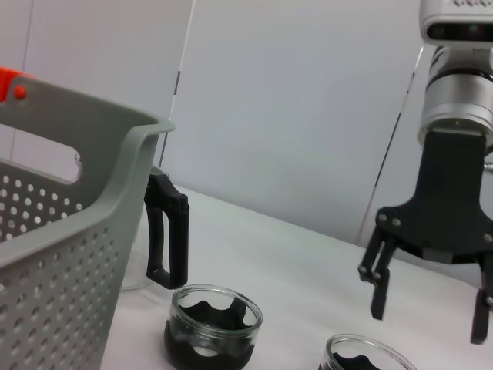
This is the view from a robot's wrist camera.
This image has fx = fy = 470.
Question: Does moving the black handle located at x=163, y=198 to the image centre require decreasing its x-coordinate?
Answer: no

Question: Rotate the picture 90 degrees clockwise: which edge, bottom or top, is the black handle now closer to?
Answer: top

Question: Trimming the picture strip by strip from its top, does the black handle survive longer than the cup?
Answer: no

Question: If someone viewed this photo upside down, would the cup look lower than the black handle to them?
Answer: no

